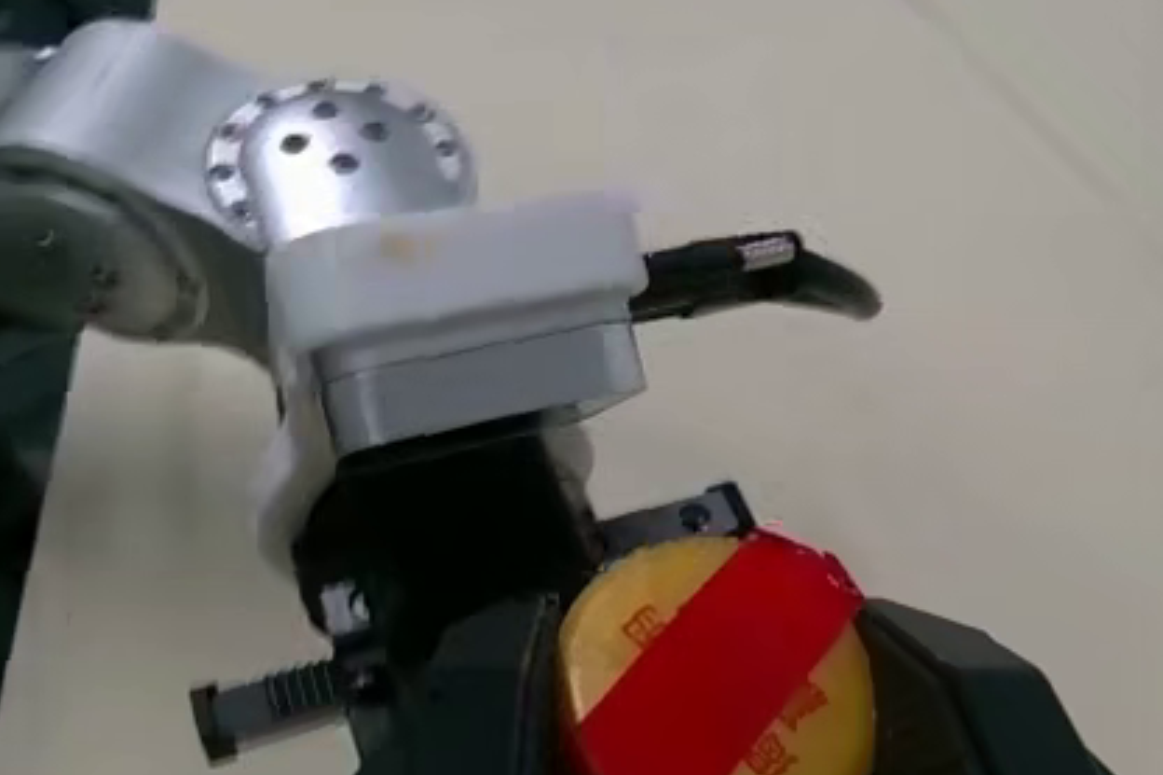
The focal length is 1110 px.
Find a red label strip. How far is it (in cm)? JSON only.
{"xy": [714, 672], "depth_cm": 8.5}
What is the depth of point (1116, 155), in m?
0.443
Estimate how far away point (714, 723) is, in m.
0.083
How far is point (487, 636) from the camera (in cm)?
8.7
